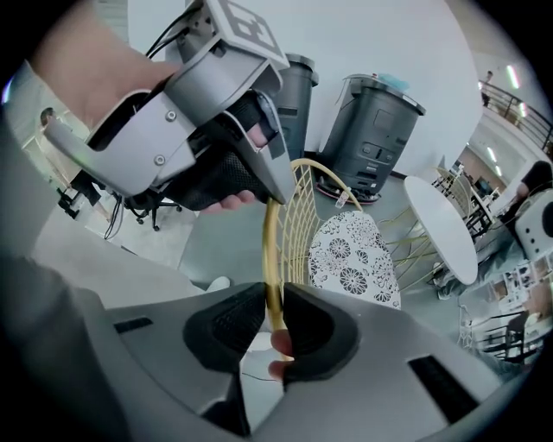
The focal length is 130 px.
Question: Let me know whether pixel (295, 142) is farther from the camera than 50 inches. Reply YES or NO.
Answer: NO

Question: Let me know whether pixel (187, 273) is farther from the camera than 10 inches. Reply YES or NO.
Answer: YES

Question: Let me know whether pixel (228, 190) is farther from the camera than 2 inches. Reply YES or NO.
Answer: YES

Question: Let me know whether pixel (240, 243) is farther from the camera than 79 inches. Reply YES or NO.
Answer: NO

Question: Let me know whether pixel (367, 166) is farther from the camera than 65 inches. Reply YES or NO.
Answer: NO

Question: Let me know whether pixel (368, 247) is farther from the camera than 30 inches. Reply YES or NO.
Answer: NO

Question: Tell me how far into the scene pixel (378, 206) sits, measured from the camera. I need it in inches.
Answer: 45.6 inches

